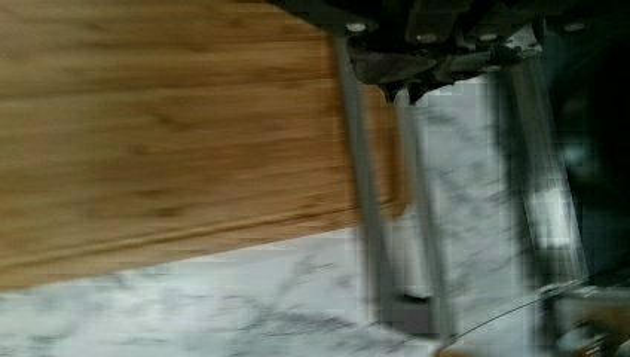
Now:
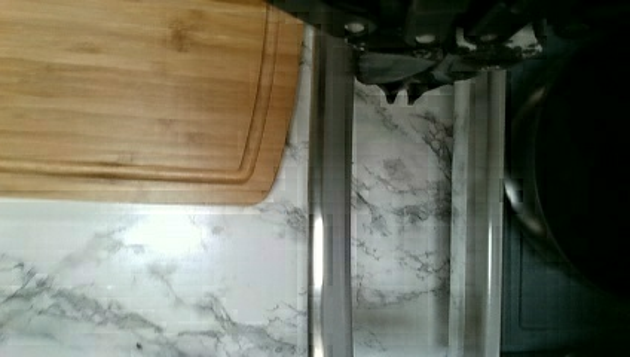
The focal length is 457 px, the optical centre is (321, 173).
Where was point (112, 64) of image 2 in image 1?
[292, 135]
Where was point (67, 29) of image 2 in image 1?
[257, 116]
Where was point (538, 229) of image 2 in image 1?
[600, 181]
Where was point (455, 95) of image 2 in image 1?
[501, 109]
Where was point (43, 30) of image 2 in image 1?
[242, 121]
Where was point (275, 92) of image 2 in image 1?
[397, 132]
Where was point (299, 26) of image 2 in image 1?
hidden
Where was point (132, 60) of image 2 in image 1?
[304, 129]
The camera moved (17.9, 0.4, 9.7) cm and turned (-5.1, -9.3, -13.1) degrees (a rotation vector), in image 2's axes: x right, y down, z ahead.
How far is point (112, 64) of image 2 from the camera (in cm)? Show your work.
Same point in image 1: (292, 135)
Lens distortion: small
With the camera's turn undone = (292, 135) rotated by (5.1, 9.3, 13.1) degrees = (380, 96)
Parallax in x = 380 - 112 = 268 px
Pixels from centre = 380 - 321 = 59 px
Depth = (focal length * move right - pixels from centre * move ahead) / parallax = (457 * 17.9 - 59 * 9.7) / 268 = (8180.3 - 572.3) / 268 = 7608 / 268 = 28.4 cm
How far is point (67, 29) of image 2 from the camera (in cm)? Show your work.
Same point in image 1: (257, 116)
Lens distortion: small
With the camera's turn undone = (257, 116) rotated by (5.1, 9.3, 13.1) degrees = (350, 70)
Parallax in x = 350 - 67 = 283 px
Pixels from centre = 350 - 321 = 29 px
Depth = (focal length * move right - pixels from centre * move ahead) / parallax = (457 * 17.9 - 29 * 9.7) / 283 = (8180.3 - 281.3) / 283 = 7899 / 283 = 27.9 cm
